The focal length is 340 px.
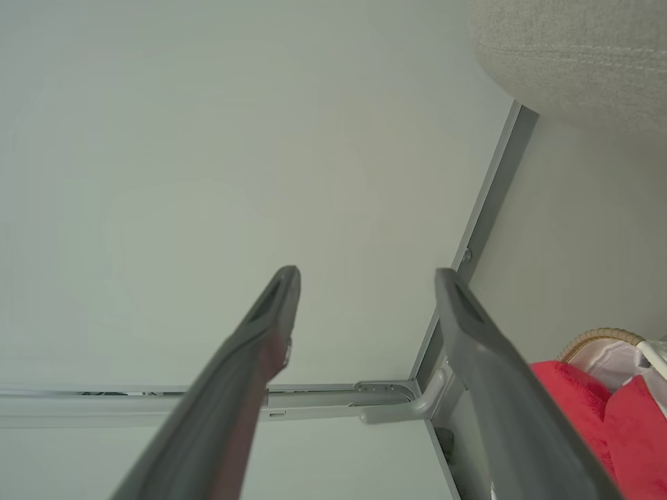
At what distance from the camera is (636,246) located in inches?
17.11

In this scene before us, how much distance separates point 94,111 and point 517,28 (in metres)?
0.592

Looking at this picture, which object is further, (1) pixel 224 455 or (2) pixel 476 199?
(2) pixel 476 199

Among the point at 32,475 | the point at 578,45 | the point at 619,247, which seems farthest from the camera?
the point at 32,475

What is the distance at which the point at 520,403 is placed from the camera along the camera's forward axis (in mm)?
62

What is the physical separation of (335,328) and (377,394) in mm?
264

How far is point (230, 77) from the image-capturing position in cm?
53.8

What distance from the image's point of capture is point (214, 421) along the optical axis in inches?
2.57

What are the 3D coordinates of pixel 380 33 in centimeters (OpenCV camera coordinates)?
(7.4, -34.0, 52.5)

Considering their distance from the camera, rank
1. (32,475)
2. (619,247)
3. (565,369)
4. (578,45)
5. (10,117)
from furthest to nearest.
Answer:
1. (32,475)
2. (10,117)
3. (619,247)
4. (565,369)
5. (578,45)

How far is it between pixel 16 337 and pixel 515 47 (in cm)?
99.9

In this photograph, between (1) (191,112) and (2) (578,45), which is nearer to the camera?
(2) (578,45)

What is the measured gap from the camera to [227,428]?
0.215 ft

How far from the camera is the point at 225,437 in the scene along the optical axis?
0.064 m

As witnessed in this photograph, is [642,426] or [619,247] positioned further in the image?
[619,247]

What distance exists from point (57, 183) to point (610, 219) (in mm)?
883

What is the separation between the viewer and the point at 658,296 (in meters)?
0.402

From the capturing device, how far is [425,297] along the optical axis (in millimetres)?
809

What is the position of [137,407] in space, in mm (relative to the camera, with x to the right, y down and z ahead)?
(-434, 352, 774)

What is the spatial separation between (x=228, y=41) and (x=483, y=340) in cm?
58.3

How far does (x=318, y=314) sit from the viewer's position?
0.797 metres

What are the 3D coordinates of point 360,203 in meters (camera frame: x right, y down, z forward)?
(0.054, -0.090, 0.668)

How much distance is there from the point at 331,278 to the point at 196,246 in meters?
0.280
